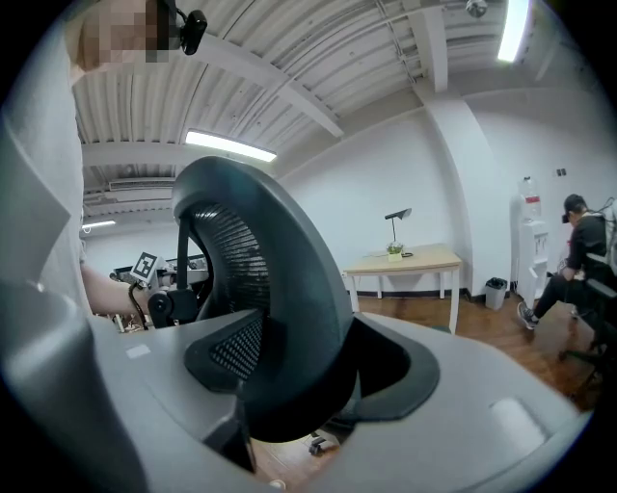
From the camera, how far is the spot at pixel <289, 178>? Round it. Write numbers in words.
Two hundred ninety-six centimetres

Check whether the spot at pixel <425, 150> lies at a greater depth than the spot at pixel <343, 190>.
No

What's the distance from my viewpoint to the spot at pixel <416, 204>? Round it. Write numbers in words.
One hundred sixty-five centimetres

